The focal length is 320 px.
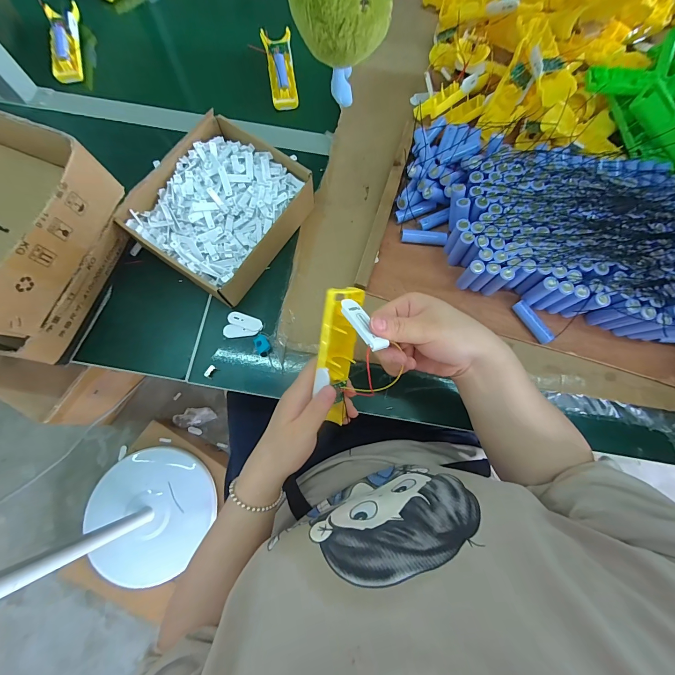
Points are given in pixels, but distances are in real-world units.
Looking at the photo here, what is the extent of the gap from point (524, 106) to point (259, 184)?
1.434 feet

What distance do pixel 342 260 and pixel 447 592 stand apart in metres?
0.39

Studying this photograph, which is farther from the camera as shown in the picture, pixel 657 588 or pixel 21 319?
pixel 21 319

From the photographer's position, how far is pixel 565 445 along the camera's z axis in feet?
1.09

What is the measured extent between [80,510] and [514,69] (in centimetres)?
153.7

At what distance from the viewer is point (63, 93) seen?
0.54m

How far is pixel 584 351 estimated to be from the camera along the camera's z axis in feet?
1.43

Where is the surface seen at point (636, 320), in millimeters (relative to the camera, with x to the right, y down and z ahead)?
(365, -20, 389)

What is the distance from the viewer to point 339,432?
1.629ft

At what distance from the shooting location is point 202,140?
17.85 inches

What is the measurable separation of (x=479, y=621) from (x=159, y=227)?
20.29 inches

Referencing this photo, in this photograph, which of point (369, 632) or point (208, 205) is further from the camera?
point (208, 205)

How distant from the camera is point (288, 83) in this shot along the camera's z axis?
1.769 feet

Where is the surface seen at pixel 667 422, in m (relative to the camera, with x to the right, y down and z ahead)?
(0.443, 0.114, 0.428)

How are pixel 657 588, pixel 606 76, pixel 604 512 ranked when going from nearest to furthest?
pixel 657 588 < pixel 604 512 < pixel 606 76

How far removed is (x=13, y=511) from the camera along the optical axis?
3.563 feet

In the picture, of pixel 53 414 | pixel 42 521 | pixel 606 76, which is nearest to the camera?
pixel 606 76

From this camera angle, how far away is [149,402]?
1117 mm

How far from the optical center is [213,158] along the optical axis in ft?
1.45

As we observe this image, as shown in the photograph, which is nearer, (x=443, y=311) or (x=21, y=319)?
(x=443, y=311)

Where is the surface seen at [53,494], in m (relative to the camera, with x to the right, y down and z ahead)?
(-0.943, 0.519, 1.057)

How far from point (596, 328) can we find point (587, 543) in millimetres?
327

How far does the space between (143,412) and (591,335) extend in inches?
49.79
